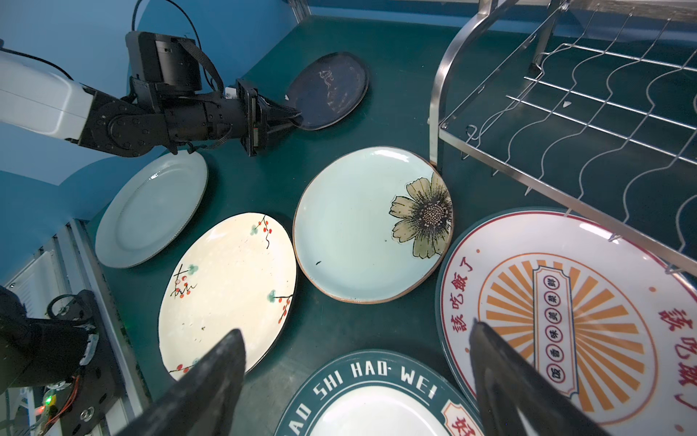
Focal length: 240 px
Identify the one closer to the camera: the surface at (330, 118) or the teal lettered plate at (376, 380). Reply in plain English.
The teal lettered plate at (376, 380) is nearer.
Identify the one closer to the camera: the surface at (240, 23) or the surface at (341, 290). Reply in plain English.
The surface at (341, 290) is nearer.
Identify the one closer to the camera: the surface at (97, 312) or the surface at (85, 424). Reply in plain English.
The surface at (85, 424) is nearer.
Identify the one closer to the camera: the surface at (69, 184) or the surface at (318, 363). Reply in plain English.
The surface at (318, 363) is nearer.
Tell me how far it is between the surface at (69, 184) and the teal lettered plate at (376, 380). Reply in plain English.
Looks like 0.684 metres.
Taking depth into account, what's the distance between the surface at (85, 424) and the surface at (97, 312)? Reply in plain English.
0.146 metres
